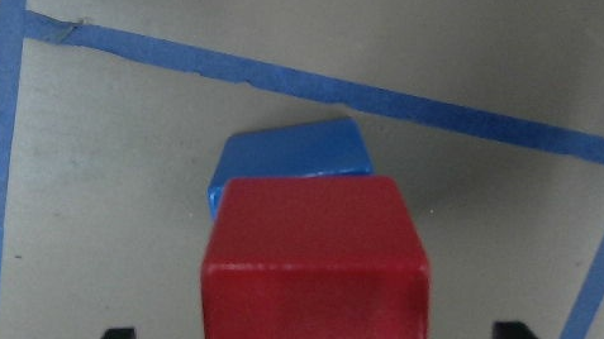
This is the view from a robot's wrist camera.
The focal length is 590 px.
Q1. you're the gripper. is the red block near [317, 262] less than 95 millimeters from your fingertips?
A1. Yes.

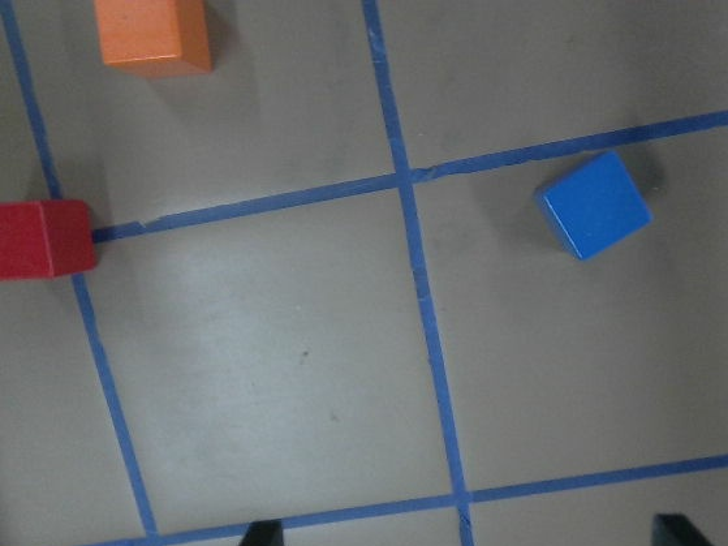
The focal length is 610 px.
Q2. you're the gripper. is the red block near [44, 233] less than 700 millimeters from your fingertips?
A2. Yes.

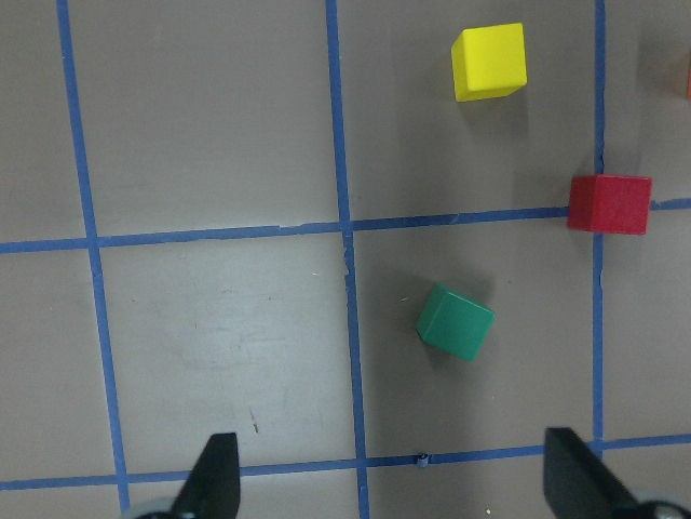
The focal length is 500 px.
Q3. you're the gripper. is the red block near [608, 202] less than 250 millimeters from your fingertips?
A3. No.

